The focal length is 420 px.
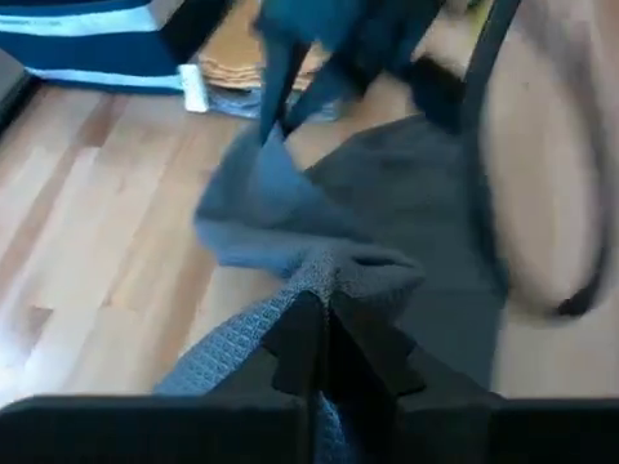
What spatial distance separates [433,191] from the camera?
390mm

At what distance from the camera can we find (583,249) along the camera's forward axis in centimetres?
35.0

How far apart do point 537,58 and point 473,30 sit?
0.277 ft

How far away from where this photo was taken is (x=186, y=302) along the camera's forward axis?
0.365 metres

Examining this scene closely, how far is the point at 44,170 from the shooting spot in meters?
0.475

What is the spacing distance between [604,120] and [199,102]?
413mm

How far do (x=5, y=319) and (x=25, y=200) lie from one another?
146mm

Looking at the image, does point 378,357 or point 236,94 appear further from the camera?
point 236,94

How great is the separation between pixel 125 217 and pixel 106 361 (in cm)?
15.0

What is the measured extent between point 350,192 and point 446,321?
14.1cm

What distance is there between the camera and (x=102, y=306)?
0.374 m

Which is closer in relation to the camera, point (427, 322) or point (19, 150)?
point (427, 322)

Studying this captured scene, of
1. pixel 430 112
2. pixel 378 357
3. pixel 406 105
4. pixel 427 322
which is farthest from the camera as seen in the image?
pixel 406 105

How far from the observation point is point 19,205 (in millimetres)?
452

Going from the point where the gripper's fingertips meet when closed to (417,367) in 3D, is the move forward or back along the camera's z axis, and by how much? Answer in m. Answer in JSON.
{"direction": "back", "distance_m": 0.044}

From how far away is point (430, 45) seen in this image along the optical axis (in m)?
0.505

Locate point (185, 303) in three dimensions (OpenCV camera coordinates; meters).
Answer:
(-0.111, 0.064, 0.364)

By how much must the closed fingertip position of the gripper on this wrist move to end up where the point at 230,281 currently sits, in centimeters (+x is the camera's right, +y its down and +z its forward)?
(-7.5, 2.4, 26.1)

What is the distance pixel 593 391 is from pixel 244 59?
0.415 m

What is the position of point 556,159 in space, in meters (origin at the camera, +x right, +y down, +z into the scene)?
(0.227, -0.067, 0.397)

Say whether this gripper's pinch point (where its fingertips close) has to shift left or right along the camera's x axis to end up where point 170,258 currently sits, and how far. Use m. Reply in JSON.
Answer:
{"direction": "left", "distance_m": 0.136}

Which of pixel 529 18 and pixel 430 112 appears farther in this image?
pixel 529 18

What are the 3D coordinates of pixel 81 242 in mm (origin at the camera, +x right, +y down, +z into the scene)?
(-234, 11, 414)

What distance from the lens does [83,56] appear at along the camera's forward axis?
467mm

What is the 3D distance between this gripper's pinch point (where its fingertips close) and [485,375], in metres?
0.247

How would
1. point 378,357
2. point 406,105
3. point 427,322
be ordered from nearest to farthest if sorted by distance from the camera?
1. point 378,357
2. point 427,322
3. point 406,105

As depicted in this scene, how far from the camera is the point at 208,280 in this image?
1.227 ft
